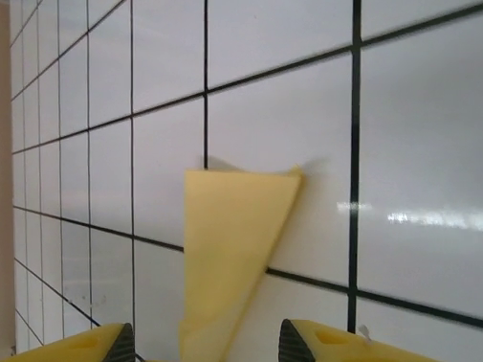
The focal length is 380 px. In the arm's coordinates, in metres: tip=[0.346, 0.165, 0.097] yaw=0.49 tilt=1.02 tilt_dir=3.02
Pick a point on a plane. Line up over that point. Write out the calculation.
Plane: pixel (232, 240)
Going straight down, the gripper lands at: (387, 293)
Error right in the picture: about -0.087 m
Error up in the picture: about 0.018 m
Picture right, in the arm's axes = (cos(yaw), sin(yaw)) = (cos(0.49), sin(0.49)) = (0.882, 0.471)
Picture up, in the arm's axes = (-sin(yaw), cos(yaw)) = (-0.471, 0.882)
Move = error right * picture right + error up * picture up = -0.087 * (0.882, 0.471) + 0.018 * (-0.471, 0.882) = (-0.085, -0.025) m
New position = tip + move = (0.346, 0.165) + (-0.085, -0.025) = (0.261, 0.140) m
Distance to move = sqrt((-0.085)^2 + (-0.025)^2) = 0.089 m
Lined up to begin with (within 0.02 m)? 0.089 >= 0.02, so no
